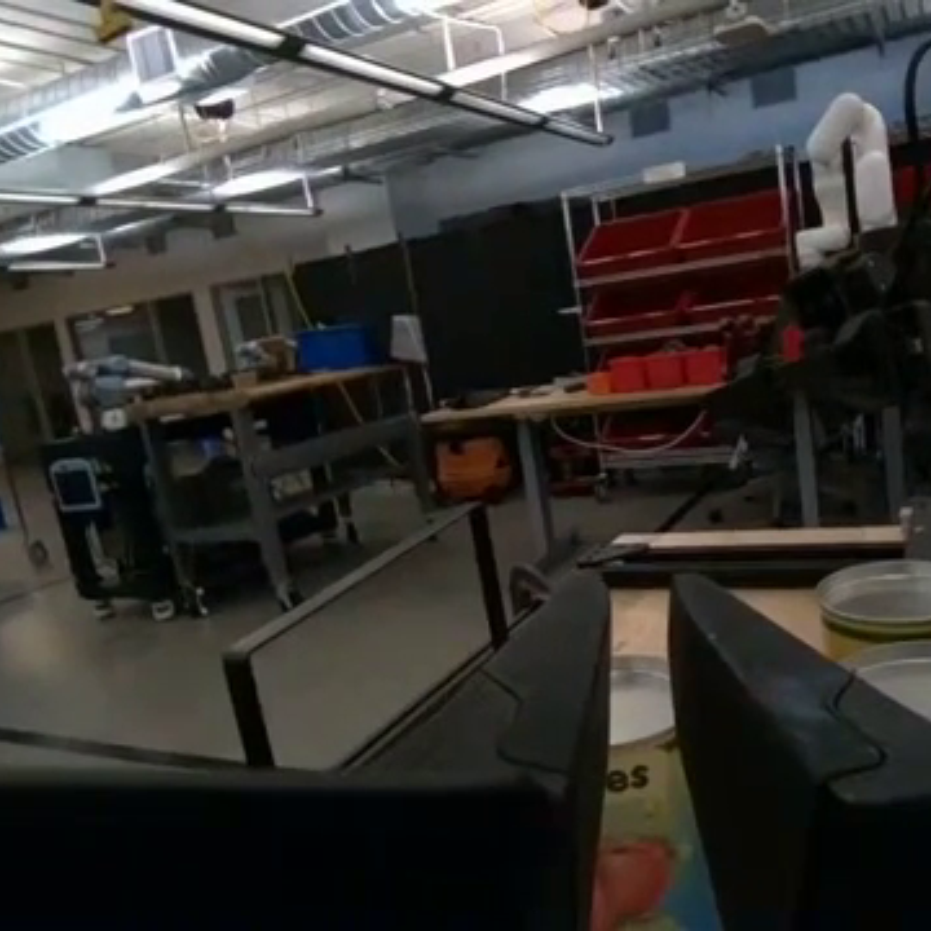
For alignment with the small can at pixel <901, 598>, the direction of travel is right.
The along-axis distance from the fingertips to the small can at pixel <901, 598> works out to 0.21 meters.
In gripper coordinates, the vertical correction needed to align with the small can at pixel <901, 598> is 0.11 meters down.
